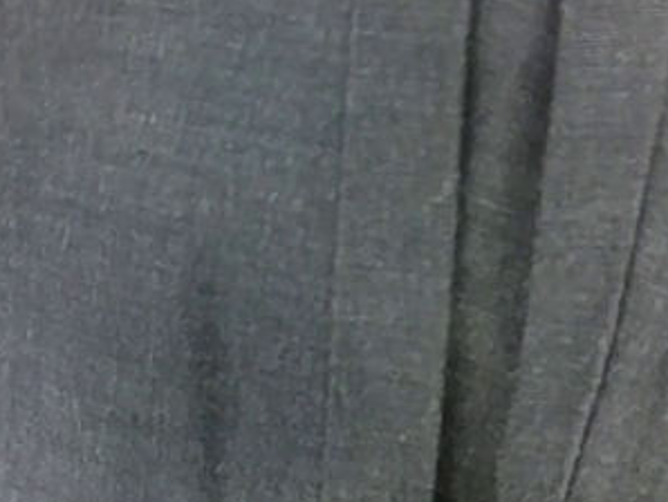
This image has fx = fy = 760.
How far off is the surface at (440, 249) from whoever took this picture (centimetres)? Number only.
7.7
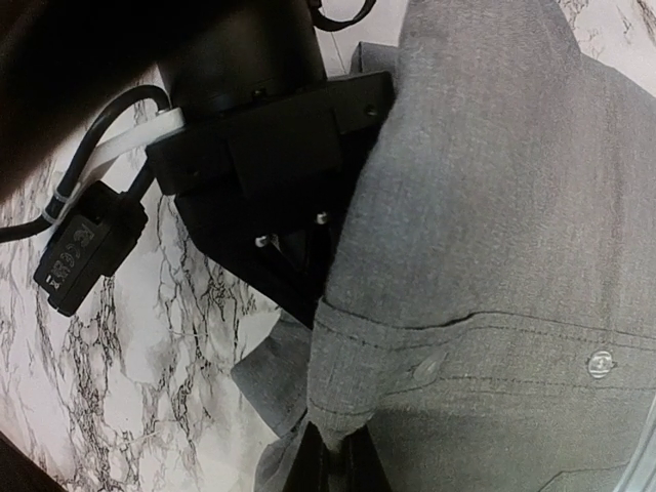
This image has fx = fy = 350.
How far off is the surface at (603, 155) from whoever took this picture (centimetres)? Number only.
13.4
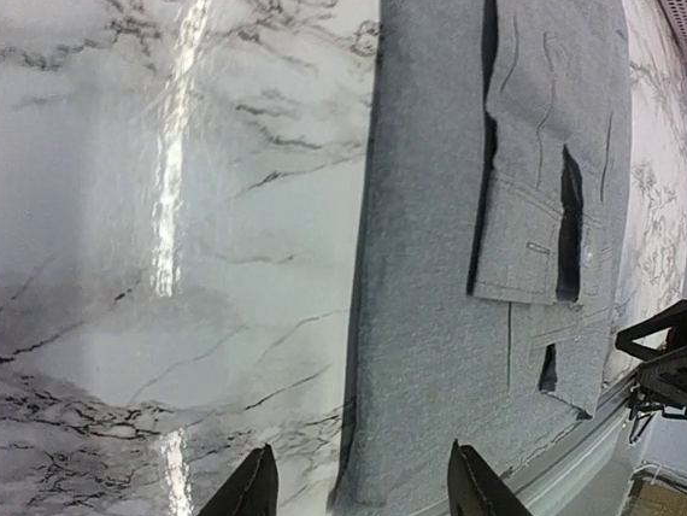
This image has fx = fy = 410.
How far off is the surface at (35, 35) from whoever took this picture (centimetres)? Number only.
7.2
